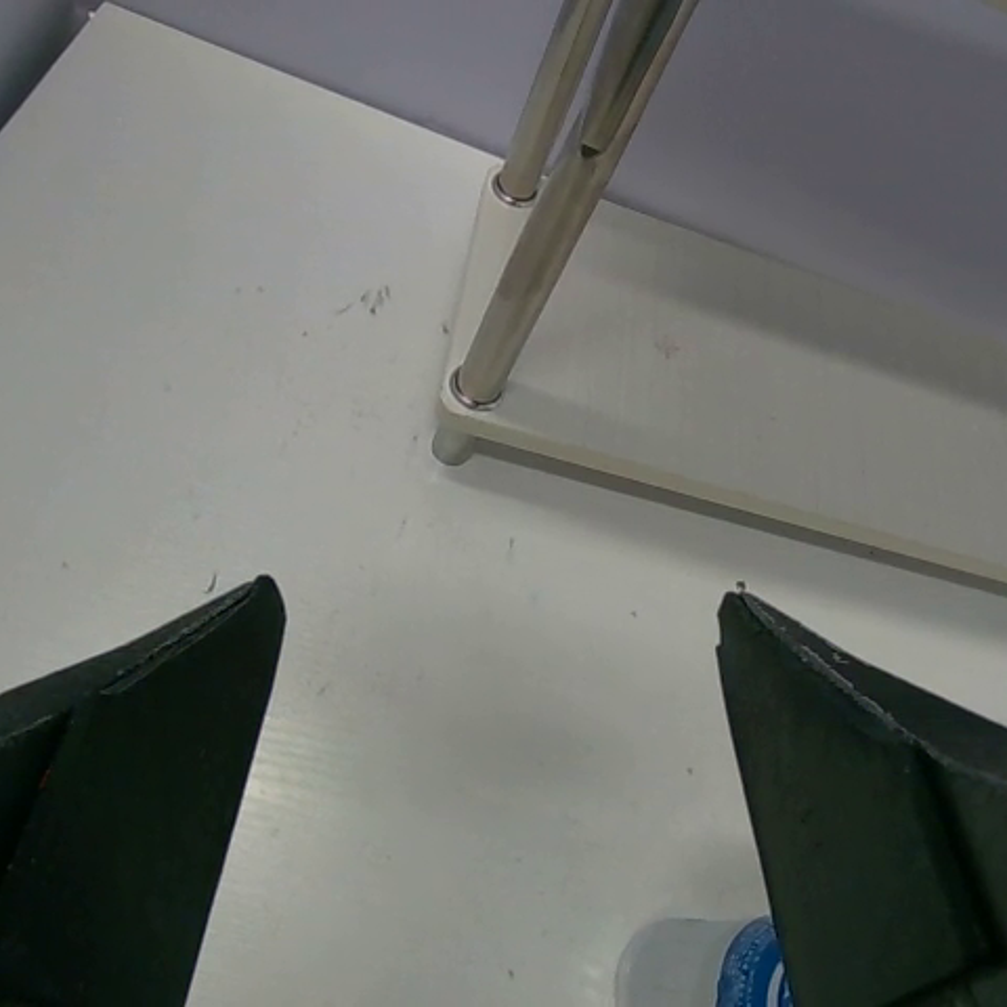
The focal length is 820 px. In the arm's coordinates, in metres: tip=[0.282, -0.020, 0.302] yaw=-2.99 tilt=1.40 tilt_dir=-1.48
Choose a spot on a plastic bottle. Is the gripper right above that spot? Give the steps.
Plastic bottle: at (693, 966)
Spot straight below the gripper: (322, 821)
Error right in the picture ≈ 0.156 m
Error up in the picture ≈ -0.058 m
Picture right, in the arm's axes = (cos(yaw), sin(yaw)) = (cos(-2.99), sin(-2.99)) = (-0.989, -0.151)
Picture up, in the arm's axes = (-sin(yaw), cos(yaw)) = (0.151, -0.989)
Move = error right · picture right + error up · picture up = 0.156 · (-0.989, -0.151) + (-0.058) · (0.151, -0.989) = (-0.163, 0.034) m
Goal = tip + move = (0.282, -0.020) + (-0.163, 0.034) = (0.119, 0.014) m
Distance to move = √((-0.163)² + 0.034²) = 0.167 m
Lined up (within 0.02 m)? 0.167 ≥ 0.02, so no
